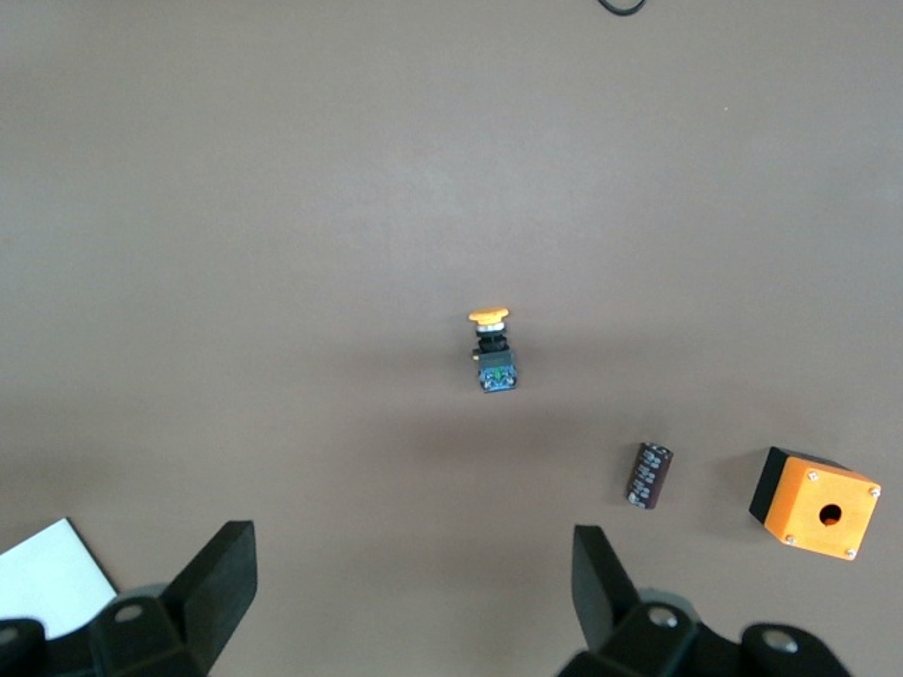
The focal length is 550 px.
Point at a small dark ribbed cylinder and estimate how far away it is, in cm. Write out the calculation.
Location: (648, 473)
Edge pixels: (638, 506), (658, 446)
Size in the image = √((658 − 638)² + (506 − 446)²) = 63 px
True size ≈ 6.5 cm
Distance = focal length × true size / size in the image = 550 × 6.5 / 63 = 56.7 cm
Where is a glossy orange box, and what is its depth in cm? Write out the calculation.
Location: (816, 504)
Edge pixels: (799, 547), (827, 463)
Size in the image = √((827 − 799)² + (547 − 463)²) = 89 px
True size ≈ 8.4 cm
Distance = focal length × true size / size in the image = 550 × 8.4 / 89 = 51.9 cm
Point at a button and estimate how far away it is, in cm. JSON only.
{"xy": [491, 351], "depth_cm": 53.1}
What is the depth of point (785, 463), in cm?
53.1
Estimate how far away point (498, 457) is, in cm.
57.4
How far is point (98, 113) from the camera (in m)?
0.542
